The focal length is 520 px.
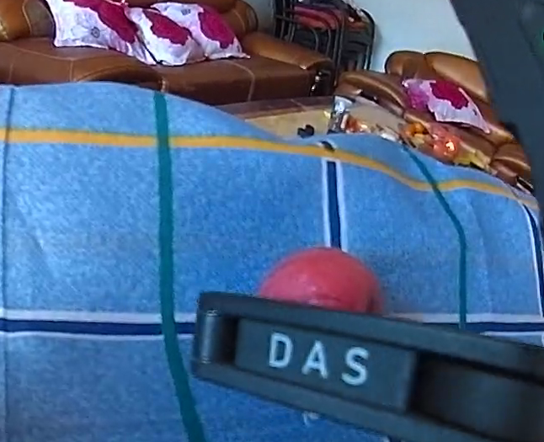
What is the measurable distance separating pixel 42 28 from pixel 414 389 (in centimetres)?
235.4

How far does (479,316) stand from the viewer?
0.865ft

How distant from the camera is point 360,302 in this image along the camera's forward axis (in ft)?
0.60

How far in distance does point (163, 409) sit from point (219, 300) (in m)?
0.07

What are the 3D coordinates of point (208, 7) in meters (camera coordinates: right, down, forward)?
(-0.274, -1.280, 2.899)

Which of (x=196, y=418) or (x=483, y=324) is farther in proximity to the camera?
(x=483, y=324)

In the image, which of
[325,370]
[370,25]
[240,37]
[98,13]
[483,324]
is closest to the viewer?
[325,370]

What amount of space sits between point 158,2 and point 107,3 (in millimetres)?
615

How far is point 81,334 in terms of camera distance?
0.17 m

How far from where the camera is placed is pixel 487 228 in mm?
282

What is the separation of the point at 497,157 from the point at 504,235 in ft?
9.70

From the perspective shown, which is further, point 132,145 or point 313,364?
point 132,145

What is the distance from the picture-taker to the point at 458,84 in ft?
11.32

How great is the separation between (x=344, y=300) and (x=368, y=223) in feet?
0.24

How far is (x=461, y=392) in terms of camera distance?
76 mm

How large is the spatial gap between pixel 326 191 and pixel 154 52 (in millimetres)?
2232

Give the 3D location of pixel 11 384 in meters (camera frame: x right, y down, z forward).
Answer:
(-0.084, 0.051, 0.145)

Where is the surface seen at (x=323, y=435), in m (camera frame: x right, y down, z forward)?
(0.021, 0.073, 0.171)

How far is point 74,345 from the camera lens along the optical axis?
0.17 meters

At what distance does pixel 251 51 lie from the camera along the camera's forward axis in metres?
3.19

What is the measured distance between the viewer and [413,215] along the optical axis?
0.843 feet

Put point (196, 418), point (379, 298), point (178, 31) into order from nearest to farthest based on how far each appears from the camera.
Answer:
point (196, 418) < point (379, 298) < point (178, 31)
